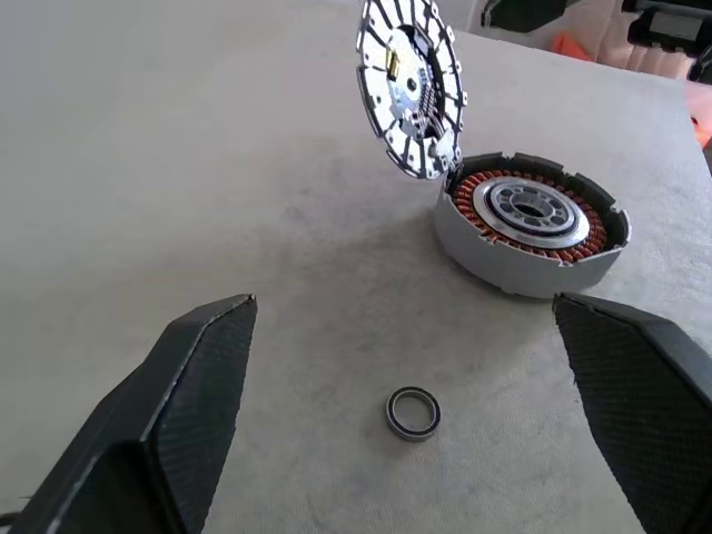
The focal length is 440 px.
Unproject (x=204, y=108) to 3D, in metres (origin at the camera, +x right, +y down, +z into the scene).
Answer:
(-0.114, -0.119, 0.324)

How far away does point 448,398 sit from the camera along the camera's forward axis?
0.537 ft

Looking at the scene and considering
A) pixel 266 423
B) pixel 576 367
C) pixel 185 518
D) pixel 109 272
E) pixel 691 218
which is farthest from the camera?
pixel 691 218

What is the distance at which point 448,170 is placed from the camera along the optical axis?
0.753 ft

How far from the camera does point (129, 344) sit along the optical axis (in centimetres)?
16.9

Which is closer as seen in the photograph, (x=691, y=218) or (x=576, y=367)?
(x=576, y=367)

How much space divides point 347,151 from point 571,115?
8.35 inches

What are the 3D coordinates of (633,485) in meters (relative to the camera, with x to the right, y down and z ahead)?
(0.047, 0.037, 0.073)

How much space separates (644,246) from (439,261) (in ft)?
0.404

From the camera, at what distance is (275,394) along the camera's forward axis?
15.9 centimetres

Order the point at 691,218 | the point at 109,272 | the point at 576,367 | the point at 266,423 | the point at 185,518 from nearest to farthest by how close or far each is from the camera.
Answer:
1. the point at 185,518
2. the point at 576,367
3. the point at 266,423
4. the point at 109,272
5. the point at 691,218

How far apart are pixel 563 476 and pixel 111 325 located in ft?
0.580

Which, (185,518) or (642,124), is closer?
(185,518)

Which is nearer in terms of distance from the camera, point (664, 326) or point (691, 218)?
point (664, 326)

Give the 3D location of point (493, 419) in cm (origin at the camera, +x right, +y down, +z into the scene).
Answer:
(4.9, 5.5, 15.9)

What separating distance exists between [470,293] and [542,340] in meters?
0.038

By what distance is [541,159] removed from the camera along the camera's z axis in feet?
0.806

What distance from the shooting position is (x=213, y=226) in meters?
0.226

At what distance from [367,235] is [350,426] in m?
0.108

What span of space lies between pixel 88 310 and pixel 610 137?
377 mm

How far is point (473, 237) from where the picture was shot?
19.2 centimetres

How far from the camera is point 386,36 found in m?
0.189

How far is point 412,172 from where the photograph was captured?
8.02 inches
